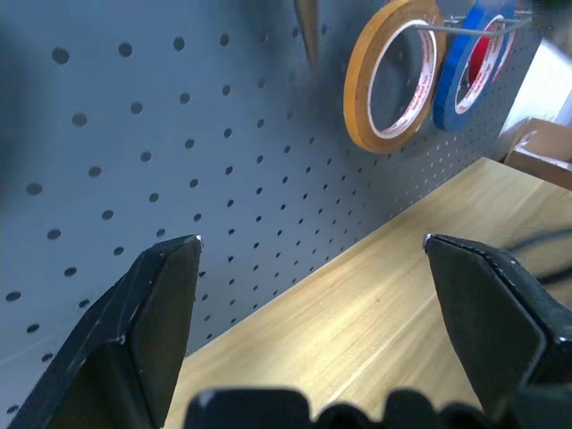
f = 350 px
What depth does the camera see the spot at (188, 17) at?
6.5 in

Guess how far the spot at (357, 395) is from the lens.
10.4 in

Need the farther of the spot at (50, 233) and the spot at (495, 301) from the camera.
the spot at (50, 233)

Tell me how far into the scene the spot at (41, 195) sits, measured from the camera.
6.2 in

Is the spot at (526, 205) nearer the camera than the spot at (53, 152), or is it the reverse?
the spot at (53, 152)

